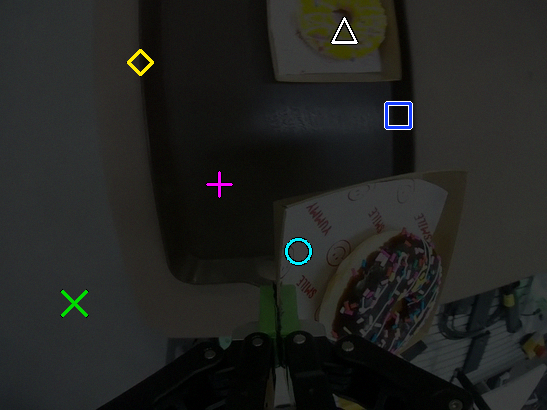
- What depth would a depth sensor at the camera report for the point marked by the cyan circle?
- about 0.151 m
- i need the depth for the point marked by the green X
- about 1.283 m
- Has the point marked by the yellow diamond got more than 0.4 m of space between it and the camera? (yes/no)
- no
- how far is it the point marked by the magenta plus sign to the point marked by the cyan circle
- about 0.207 m
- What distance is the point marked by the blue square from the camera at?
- about 0.322 m
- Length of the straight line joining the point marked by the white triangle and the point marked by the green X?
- about 1.615 m
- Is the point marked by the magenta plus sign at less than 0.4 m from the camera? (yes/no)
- yes
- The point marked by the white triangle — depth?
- about 0.261 m
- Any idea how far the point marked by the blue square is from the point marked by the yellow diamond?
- about 0.283 m
